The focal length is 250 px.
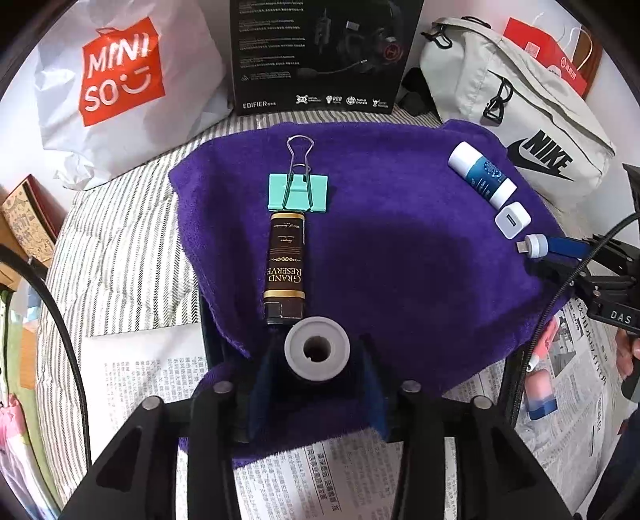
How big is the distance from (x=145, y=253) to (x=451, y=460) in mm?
261

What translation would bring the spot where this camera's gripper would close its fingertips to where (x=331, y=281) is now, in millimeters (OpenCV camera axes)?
(10, -33, 20)

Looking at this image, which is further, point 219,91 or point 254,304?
point 219,91

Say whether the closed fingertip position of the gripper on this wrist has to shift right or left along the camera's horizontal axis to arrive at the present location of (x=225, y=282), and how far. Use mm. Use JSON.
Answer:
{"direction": "left", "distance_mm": 47}

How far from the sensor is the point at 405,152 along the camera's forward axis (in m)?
0.21

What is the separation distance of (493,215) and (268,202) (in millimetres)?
216

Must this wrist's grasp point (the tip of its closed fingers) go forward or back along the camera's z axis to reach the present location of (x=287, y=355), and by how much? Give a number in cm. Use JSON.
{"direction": "back", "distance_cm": 3.1}

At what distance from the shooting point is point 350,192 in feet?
0.61

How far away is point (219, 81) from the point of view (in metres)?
0.19

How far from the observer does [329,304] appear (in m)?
0.14

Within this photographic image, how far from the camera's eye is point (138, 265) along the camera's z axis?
0.15 metres

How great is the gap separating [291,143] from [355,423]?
20.4 centimetres

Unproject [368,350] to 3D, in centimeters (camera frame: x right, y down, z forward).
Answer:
(2.3, 3.2, 10.3)

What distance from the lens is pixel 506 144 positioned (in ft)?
0.70

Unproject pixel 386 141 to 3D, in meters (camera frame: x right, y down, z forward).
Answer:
(0.066, -0.129, 0.200)

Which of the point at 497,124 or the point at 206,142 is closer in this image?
the point at 206,142

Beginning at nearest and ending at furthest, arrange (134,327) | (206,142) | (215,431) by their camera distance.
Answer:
(215,431), (134,327), (206,142)

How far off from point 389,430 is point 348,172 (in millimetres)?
192

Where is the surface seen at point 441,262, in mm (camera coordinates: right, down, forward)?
(92, -11, 164)

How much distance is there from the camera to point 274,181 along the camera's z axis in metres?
0.16

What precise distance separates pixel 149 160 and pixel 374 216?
0.25 metres

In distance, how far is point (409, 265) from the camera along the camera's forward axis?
0.524 ft

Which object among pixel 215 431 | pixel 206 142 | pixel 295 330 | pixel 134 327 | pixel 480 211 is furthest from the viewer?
pixel 480 211

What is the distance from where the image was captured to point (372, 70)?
0.21 m

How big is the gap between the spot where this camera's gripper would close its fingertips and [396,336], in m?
0.05

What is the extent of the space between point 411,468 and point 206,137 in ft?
1.02

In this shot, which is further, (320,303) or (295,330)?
(320,303)
